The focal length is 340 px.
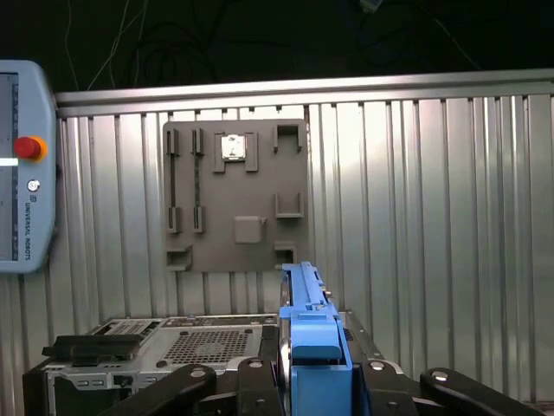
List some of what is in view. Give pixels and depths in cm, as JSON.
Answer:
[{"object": "disk", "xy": [303, 303], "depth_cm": 16.1}]

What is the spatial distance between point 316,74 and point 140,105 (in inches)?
37.99

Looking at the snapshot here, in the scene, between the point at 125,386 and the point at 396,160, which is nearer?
the point at 125,386

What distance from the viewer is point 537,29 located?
52.11 inches

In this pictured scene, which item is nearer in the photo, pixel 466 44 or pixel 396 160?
pixel 396 160

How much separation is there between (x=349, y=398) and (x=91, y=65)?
154.9cm

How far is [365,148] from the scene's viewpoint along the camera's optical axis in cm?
49.6

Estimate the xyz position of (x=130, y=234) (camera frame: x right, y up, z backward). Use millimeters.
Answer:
(-215, -32, -501)

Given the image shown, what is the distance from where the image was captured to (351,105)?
0.495 metres

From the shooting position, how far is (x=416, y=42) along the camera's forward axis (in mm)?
1319

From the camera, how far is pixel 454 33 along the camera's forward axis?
131.9cm

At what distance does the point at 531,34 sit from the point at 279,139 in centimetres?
142.4

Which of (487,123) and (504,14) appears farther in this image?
(504,14)

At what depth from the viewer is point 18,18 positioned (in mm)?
1327

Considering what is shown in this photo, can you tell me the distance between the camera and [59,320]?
0.505 m

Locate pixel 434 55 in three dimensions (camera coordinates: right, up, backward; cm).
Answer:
(61.6, 61.2, -132.3)

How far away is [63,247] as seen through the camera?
502 millimetres

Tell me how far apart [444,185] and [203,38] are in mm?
1148
